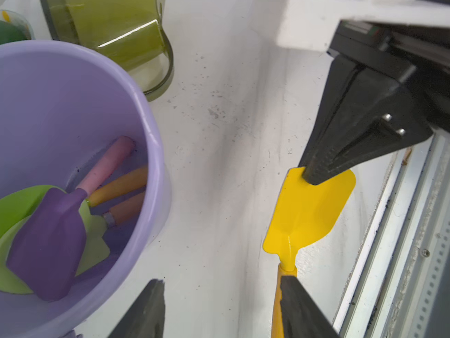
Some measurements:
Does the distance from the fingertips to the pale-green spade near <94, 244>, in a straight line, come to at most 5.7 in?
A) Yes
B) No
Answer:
B
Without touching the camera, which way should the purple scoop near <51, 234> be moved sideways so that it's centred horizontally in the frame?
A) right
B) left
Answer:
A
